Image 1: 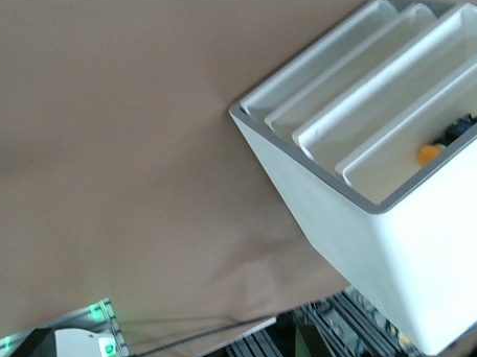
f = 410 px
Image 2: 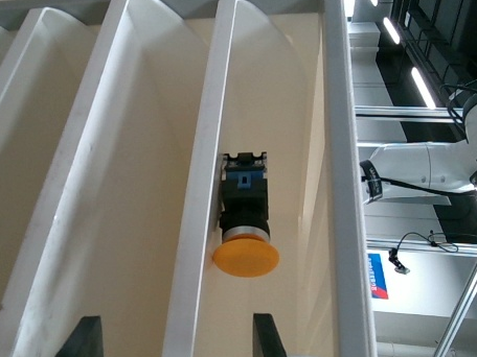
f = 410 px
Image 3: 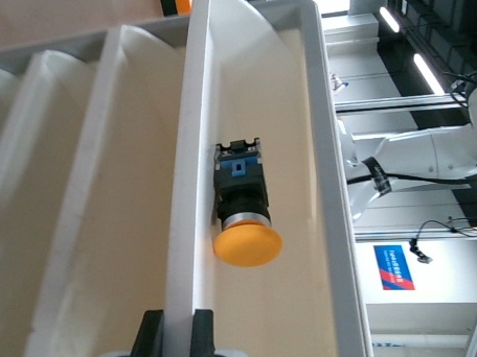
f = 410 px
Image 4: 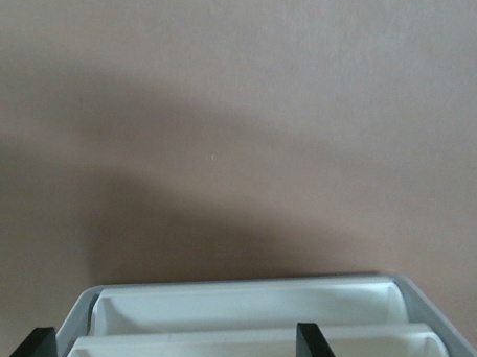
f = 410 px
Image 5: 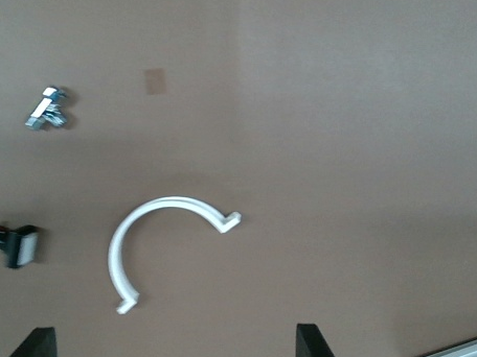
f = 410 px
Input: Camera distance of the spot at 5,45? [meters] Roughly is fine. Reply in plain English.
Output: Relative to the camera, the spot at 5,45 sits at a depth of 0.46 meters.
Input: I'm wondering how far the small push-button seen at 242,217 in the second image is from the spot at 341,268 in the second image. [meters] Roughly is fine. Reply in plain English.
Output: The vector from the spot at 341,268 in the second image to the small push-button seen at 242,217 in the second image has a length of 0.08 meters.
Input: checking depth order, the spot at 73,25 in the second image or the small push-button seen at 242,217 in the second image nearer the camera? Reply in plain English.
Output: Looking at the spot at 73,25 in the second image and the small push-button seen at 242,217 in the second image, the camera sits closer to the small push-button seen at 242,217 in the second image.
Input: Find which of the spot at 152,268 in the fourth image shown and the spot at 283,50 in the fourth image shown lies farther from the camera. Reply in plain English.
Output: Between the spot at 152,268 in the fourth image shown and the spot at 283,50 in the fourth image shown, the more distant from the lens is the spot at 152,268 in the fourth image shown.
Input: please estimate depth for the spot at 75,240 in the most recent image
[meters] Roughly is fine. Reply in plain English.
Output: From where the picture was taken, the spot at 75,240 in the most recent image is about 0.51 meters away.
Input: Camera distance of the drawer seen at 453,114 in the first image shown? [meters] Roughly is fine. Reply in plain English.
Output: The depth at the drawer seen at 453,114 in the first image shown is 0.45 meters.
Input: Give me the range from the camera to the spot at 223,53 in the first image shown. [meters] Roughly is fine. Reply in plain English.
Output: The range from the camera to the spot at 223,53 in the first image shown is 0.53 meters.
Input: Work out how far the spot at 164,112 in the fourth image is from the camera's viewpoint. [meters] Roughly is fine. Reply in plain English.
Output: The spot at 164,112 in the fourth image sits 0.32 meters from the camera.
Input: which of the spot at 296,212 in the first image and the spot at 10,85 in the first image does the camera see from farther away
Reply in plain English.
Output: As for the spot at 296,212 in the first image and the spot at 10,85 in the first image, the farther away is the spot at 296,212 in the first image.
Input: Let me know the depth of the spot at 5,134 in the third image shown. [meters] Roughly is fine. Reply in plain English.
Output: The distance from the camera to the spot at 5,134 in the third image shown is 0.26 meters.
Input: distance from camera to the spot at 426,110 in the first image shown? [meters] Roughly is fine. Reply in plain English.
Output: The camera is separated from the spot at 426,110 in the first image shown by 0.42 meters.
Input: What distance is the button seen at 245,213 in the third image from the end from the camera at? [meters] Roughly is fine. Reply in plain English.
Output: The button seen at 245,213 in the third image from the end lies at roughly 0.19 meters from the camera.
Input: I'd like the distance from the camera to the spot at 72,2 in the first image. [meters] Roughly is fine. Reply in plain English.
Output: From where the picture was taken, the spot at 72,2 in the first image is about 0.41 meters away.
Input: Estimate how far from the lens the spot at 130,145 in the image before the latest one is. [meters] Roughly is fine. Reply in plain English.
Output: In camera coordinates, the spot at 130,145 in the image before the latest one has a depth of 0.32 meters.
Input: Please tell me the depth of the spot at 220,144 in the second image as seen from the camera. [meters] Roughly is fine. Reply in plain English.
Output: The z-distance from the camera to the spot at 220,144 in the second image is 0.21 meters.
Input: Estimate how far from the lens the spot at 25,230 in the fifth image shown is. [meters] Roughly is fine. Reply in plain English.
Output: The spot at 25,230 in the fifth image shown appears at a camera distance of 0.49 meters.
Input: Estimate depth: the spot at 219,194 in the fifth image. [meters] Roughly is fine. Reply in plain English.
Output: The depth of the spot at 219,194 in the fifth image is 0.51 meters.
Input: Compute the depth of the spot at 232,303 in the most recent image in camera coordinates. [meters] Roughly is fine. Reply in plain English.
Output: From the lens, the spot at 232,303 in the most recent image is about 0.54 meters away.
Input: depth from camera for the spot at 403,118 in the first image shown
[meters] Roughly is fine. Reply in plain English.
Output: Relative to the camera, the spot at 403,118 in the first image shown sits at a depth of 0.41 meters.
